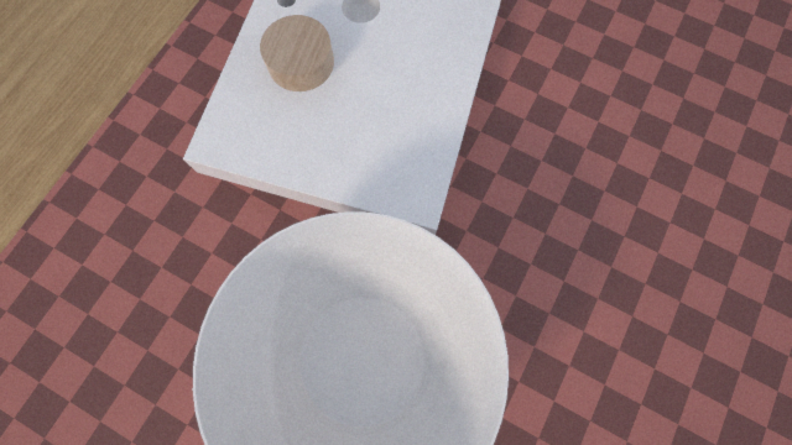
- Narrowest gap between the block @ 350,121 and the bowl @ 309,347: 0.026 m
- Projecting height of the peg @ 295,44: 0.020 m
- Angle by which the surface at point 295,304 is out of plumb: 39 deg
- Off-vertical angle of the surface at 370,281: 44 deg
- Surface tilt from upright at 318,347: 90 deg
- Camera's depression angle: 74 deg
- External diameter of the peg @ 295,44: 0.048 m
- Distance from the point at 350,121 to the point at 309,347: 0.154 m
